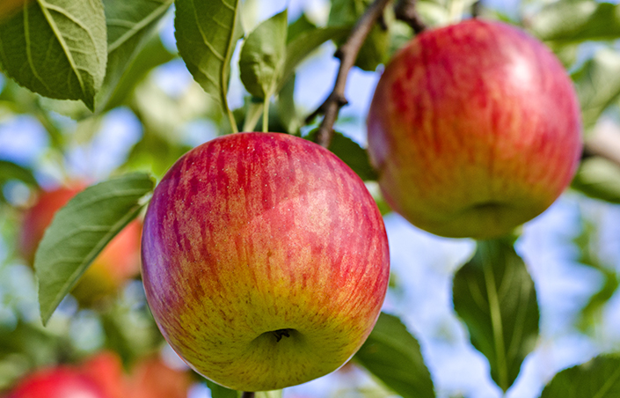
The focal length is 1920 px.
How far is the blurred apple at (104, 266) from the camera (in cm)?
96.8
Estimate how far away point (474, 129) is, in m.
0.773
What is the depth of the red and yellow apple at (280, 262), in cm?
70.8
